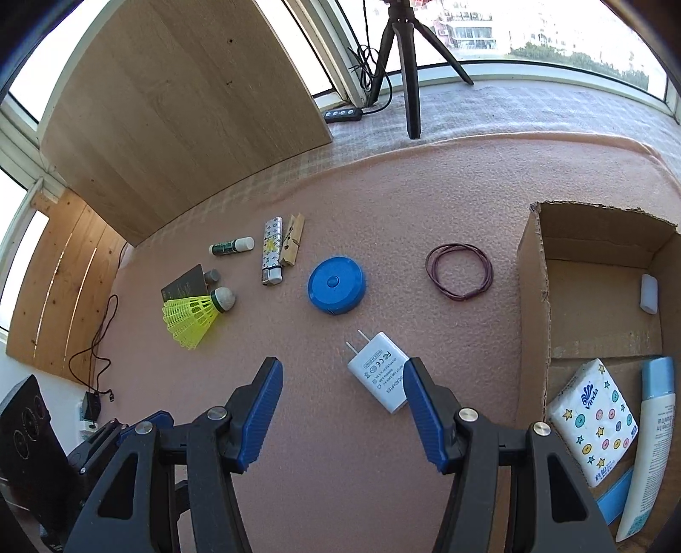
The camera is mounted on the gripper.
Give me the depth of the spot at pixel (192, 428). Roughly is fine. That's 7 centimeters.
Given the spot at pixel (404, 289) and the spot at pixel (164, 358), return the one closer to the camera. The spot at pixel (404, 289) is in front.
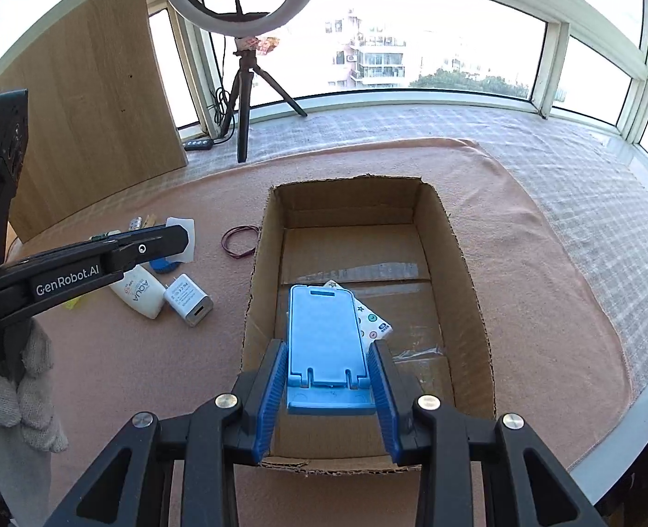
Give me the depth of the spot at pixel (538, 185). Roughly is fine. That's 38 centimeters.
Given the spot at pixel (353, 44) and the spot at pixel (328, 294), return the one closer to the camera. The spot at pixel (328, 294) is in front.
